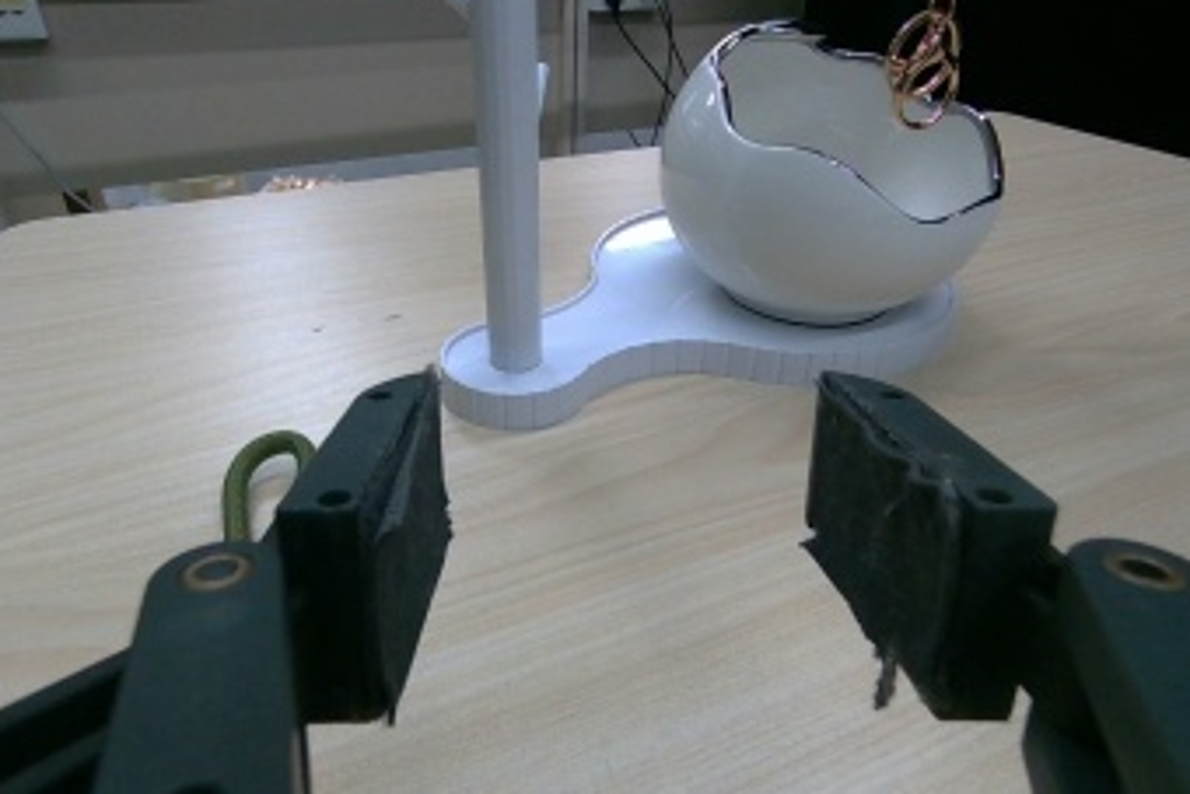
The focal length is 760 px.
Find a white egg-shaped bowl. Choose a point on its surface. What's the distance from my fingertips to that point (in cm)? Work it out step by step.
Where the fingertips would meet: pixel (631, 424), depth ≈ 11.4 cm
White egg-shaped bowl: pixel (831, 208), depth ≈ 26.1 cm
Forward = object depth - fingertip depth = 26.1 - 11.4 = 14.7 cm
Right of the fingertips ≈ 8.1 cm
Down from the fingertips ≈ -6.5 cm
Total distance = sqrt(forward^2 + right^2 + down^2) = sqrt(14.7^2 + 8.1^2 + (-6.5)^2) = 18.0 cm
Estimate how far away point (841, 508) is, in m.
0.10
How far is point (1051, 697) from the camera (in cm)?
6.8
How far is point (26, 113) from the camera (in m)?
1.32
